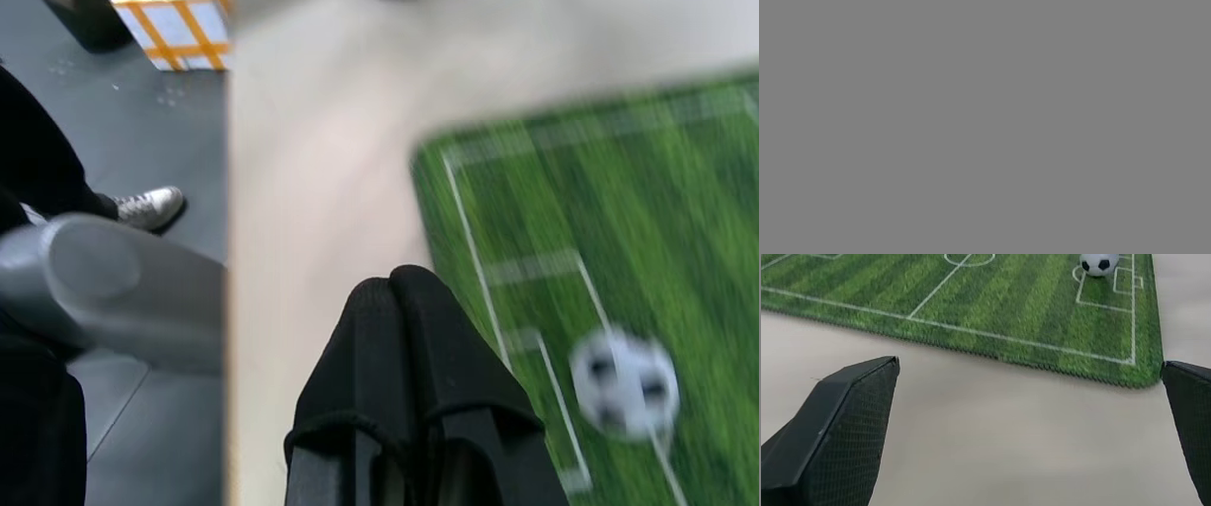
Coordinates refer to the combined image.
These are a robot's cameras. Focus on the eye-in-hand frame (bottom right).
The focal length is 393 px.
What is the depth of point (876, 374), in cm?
8.7
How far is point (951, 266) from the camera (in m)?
0.239
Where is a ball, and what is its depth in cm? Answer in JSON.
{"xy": [1099, 258], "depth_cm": 23.3}
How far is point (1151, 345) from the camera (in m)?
0.179
